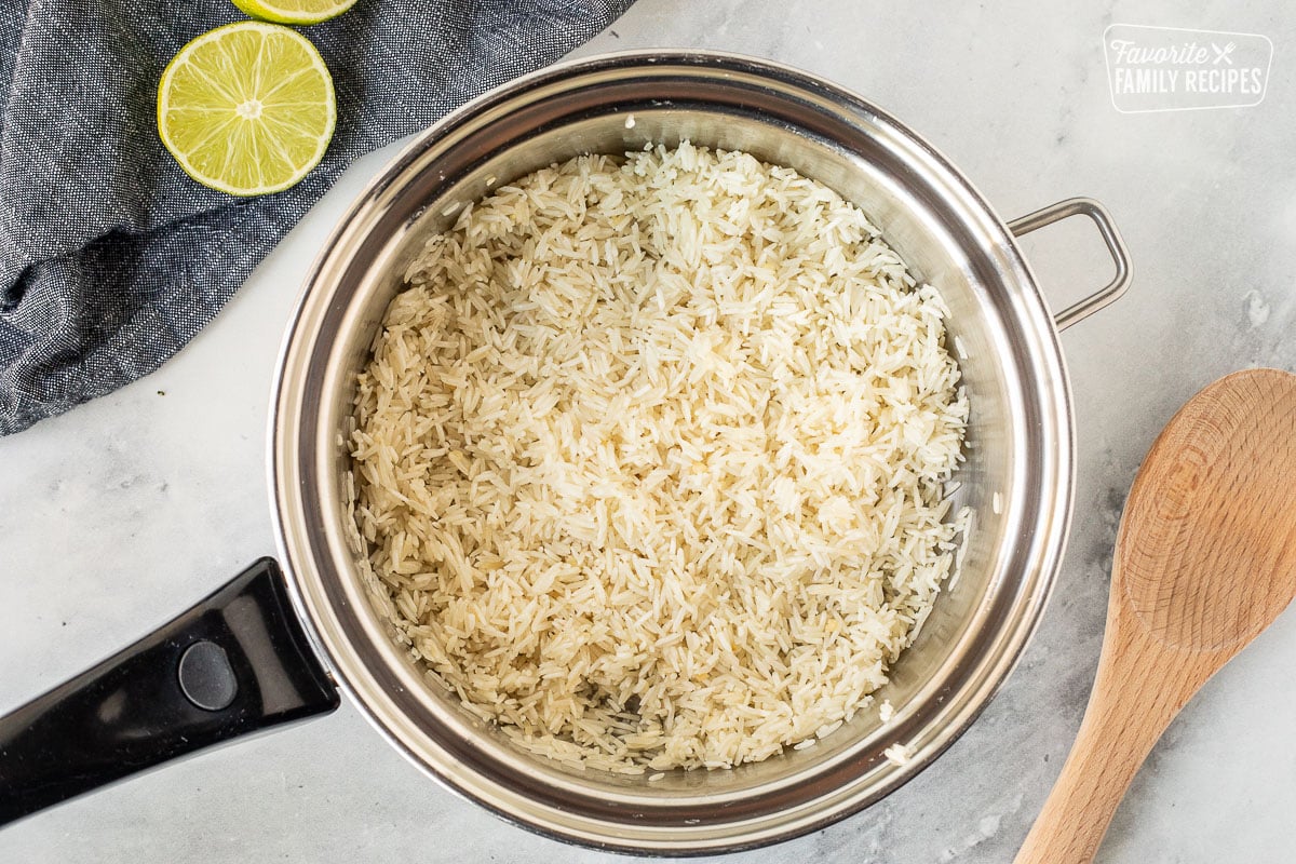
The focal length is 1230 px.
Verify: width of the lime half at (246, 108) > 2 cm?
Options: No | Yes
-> Yes
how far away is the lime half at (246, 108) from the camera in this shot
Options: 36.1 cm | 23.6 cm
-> 36.1 cm
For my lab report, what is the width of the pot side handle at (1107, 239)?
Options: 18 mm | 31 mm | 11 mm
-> 31 mm
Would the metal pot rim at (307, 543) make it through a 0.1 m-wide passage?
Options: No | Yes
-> No
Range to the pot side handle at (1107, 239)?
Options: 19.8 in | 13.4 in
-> 13.4 in
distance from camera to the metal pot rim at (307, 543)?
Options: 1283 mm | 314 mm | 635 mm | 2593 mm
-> 314 mm
